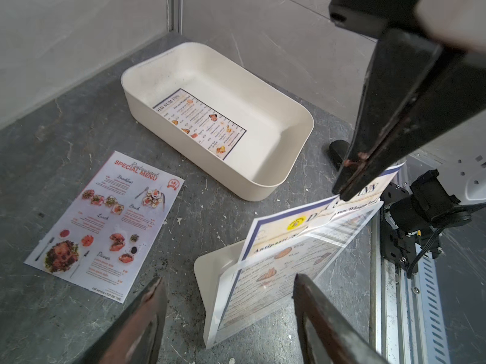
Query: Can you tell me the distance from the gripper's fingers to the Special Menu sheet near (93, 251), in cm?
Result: approx. 28.6 centimeters
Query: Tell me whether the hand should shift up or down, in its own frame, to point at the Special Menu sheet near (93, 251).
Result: down
